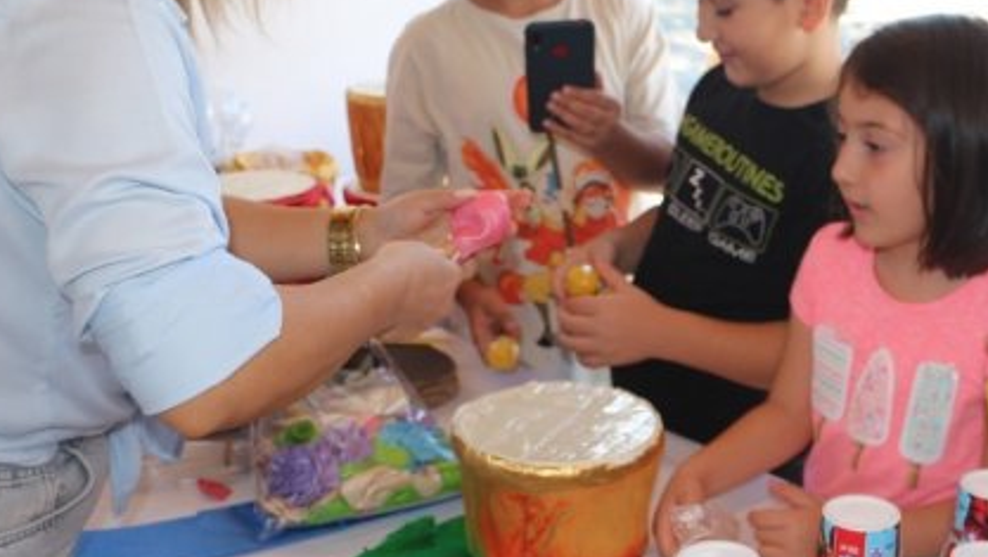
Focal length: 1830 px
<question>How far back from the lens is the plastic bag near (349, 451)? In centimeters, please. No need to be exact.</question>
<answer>172 centimeters</answer>
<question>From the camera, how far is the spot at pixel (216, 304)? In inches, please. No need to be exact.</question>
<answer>53 inches</answer>
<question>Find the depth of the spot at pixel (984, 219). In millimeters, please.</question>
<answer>1747 millimeters</answer>
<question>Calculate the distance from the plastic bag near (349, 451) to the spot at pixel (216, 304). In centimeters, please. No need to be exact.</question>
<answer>42 centimeters</answer>
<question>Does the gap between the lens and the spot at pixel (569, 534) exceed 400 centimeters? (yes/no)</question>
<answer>No</answer>
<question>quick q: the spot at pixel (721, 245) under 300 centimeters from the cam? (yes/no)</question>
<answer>Yes</answer>
